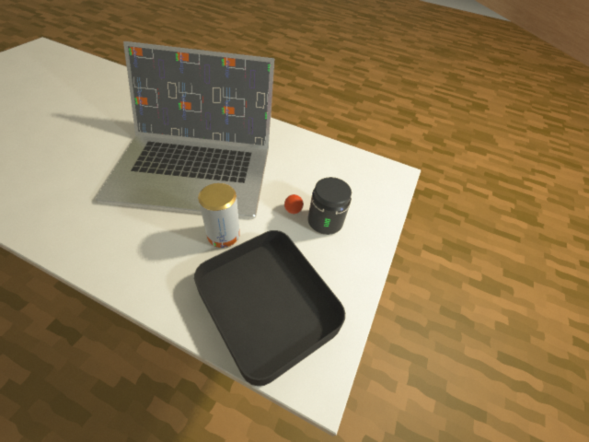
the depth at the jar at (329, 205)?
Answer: 0.588m
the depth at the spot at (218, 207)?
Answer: 0.525m
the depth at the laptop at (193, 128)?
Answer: 0.784m
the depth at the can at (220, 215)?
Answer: 0.536m
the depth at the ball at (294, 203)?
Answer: 0.657m
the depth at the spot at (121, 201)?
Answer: 0.657m
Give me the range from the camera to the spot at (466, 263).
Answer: 1.386m
